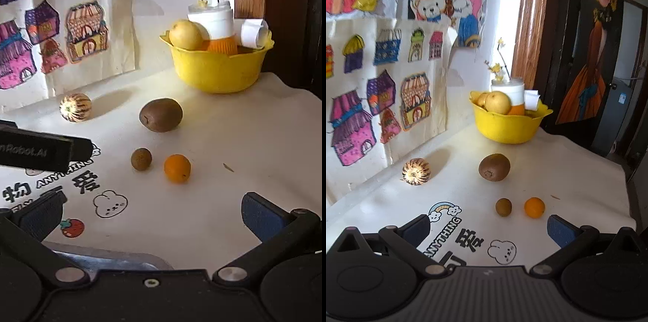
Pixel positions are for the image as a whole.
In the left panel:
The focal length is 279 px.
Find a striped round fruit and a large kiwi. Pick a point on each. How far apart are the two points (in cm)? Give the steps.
Striped round fruit: at (75, 107), depth ≈ 43.6 cm
Large kiwi: at (161, 115), depth ≈ 40.3 cm
Gap in the image plane ≈ 13.7 cm
Depth gap = 43.6 - 40.3 = 3.3 cm
Distance = √(gap in the image plane² + depth gap²) = √(13.7² + 3.3²) = 14.1 cm
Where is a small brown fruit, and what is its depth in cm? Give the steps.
Location: (141, 159)
Edges: (141, 147), (141, 171)
Span in the image = 171 - 147 = 24 px
True span ≈ 3.0 cm
Depth = focal length · true span / span in the image = 279 · 3.0 / 24 = 34.9 cm
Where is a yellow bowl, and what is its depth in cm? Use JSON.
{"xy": [217, 69], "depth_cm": 44.8}
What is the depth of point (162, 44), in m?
0.58
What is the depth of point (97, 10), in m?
0.46
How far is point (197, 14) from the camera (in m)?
0.45
